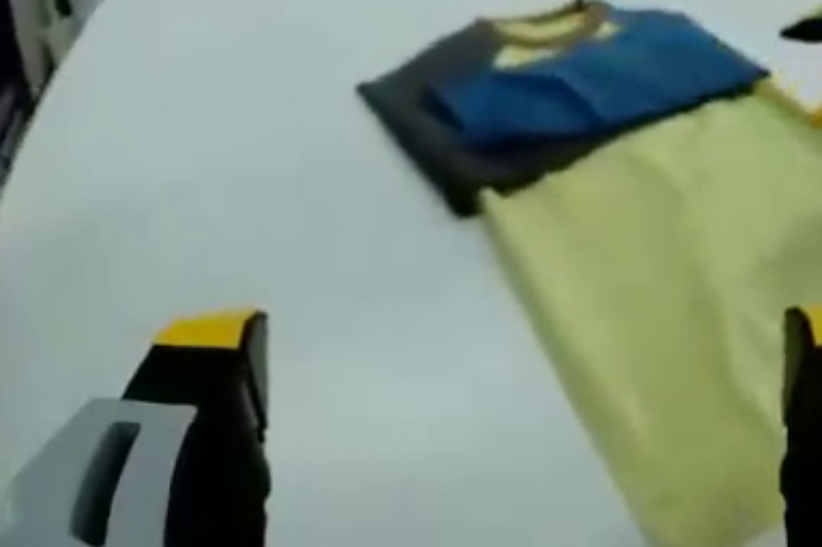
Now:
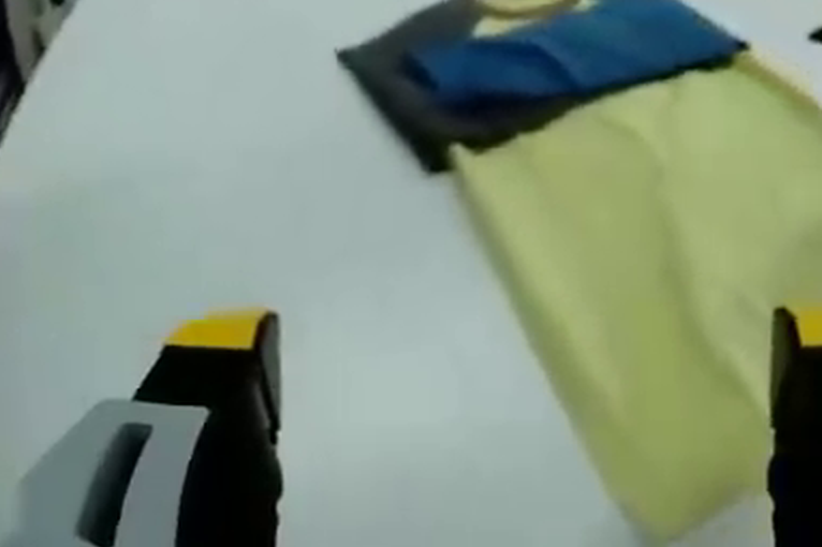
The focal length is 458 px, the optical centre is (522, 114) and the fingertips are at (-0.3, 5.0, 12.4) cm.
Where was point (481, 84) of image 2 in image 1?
[507, 123]
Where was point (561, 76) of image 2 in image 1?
[584, 110]
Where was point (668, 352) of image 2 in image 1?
[694, 389]
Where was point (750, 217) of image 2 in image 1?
[773, 253]
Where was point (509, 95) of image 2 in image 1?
[536, 134]
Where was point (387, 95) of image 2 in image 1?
[409, 132]
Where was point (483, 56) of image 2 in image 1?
[508, 91]
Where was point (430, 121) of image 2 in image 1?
[457, 162]
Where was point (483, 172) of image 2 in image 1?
[513, 216]
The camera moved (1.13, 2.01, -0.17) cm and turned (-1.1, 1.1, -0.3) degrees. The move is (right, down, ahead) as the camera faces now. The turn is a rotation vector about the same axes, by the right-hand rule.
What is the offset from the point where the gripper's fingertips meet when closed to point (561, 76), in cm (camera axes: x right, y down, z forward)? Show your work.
Match in image 1: (584, 110)
Lens distortion: small
Without the rotation = (584, 110) rotated by (1.1, -1.1, 0.3) degrees = (575, 102)
Shift in y = 102 − 76 = 26 px
Pixels from centre = 102 − 114 = -12 px
Depth = (focal length × move down − pixels from centre × move ahead) / shift = (458 × 2.01 − (-12) × (-0.17)) / 26 = (920.58 − 2.04) / 26 = 918.54 / 26 = 35.3 cm
Right of the camera = (x − centre x) × depth / focal length = (561 − 522) × 35.3 / 458 = 3.0 cm
Down from the camera = (y − centre y) × depth / focal length = (76 − 114) × 35.3 / 458 = -2.9 cm
From the fingertips = (right, down, depth) − fingertips = (3.0, -2.9, 35.3) − (-0.3, 5.0, 12.4) = (3.3, -7.9, 22.9) cm
Between the fingers? no
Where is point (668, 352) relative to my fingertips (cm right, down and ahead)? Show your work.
Match in image 1: (694, 389)
Lens distortion: too large to triangulate
Estimated depth ≈ 19.2 cm
Right of the camera ≈ 7.1 cm
Down from the camera ≈ 11.6 cm
From the fingertips = (right, down, depth) − fingertips = (7.1, 11.6, 19.2) − (-0.3, 5.0, 12.4) = (7.4, 6.6, 6.8) cm
Between the fingers? no
